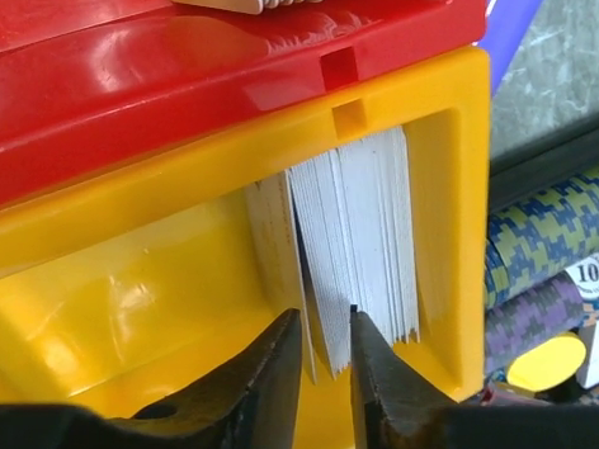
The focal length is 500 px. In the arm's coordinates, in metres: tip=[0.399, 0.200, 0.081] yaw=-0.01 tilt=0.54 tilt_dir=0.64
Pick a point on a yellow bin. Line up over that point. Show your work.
Yellow bin: at (117, 288)
Going straight down, the gripper lands at: (316, 310)
Error right in the image ≈ -0.057 m
Error up in the image ≈ -0.011 m, ignoring height (the point only appears above the landing spot because of the viewpoint)
Image right, in the arm's axes = (cos(yaw), sin(yaw)) = (cos(-0.01), sin(-0.01)) = (1.000, -0.010)
Image up, in the arm's axes = (-sin(yaw), cos(yaw)) = (0.010, 1.000)
Move = error right · image right + error up · image up = -0.057 · (1.000, -0.010) + (-0.011) · (0.010, 1.000) = (-0.057, -0.010) m
Target = tip + move = (0.399, 0.200) + (-0.057, -0.010) = (0.342, 0.190) m
Length of the move = √((-0.057)² + (-0.010)²) = 0.058 m
Already lined up (within 0.02 m)? 0.058 ≥ 0.02, so no
